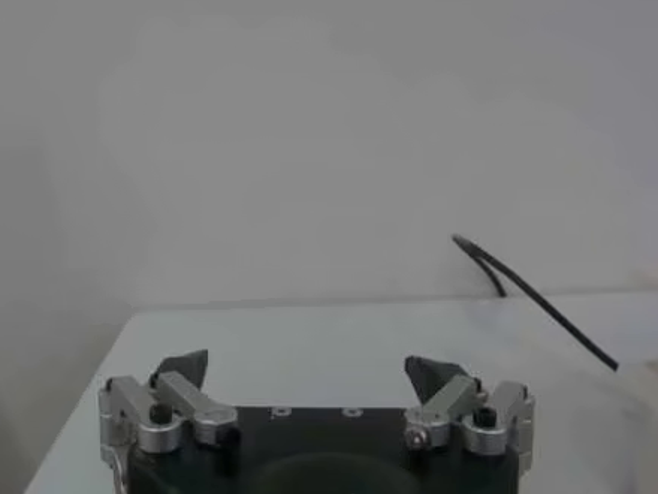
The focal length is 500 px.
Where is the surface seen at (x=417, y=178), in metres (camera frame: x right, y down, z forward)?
(0.095, -0.074, 0.552)

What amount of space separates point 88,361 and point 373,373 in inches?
14.59

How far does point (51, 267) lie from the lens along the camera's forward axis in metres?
0.55

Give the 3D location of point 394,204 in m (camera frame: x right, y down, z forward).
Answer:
(0.071, -0.047, 0.560)

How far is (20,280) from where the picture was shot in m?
0.56

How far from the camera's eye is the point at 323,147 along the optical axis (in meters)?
0.53

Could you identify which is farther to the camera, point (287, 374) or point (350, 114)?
point (350, 114)

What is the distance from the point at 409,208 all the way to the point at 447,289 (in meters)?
0.11

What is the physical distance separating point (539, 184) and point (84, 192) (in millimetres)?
506

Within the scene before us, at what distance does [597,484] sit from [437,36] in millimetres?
404

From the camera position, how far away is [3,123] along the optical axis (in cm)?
49.2

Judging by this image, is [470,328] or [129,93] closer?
[129,93]

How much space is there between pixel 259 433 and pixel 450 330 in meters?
0.41

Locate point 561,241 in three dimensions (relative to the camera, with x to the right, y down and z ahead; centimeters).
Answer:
(26.9, -0.6, 60.2)

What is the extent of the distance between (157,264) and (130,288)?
0.05 metres

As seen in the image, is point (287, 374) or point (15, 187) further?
point (15, 187)

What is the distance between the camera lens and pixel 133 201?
53.5cm

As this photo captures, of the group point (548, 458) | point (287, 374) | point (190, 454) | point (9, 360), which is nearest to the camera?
point (190, 454)

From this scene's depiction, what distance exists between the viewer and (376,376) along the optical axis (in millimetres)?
465

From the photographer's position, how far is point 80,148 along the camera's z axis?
0.51 metres

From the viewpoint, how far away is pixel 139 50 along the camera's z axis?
1.571ft

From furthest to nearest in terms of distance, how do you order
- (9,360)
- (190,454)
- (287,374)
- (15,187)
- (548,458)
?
(9,360) → (15,187) → (287,374) → (548,458) → (190,454)

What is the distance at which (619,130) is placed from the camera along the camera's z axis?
0.56m
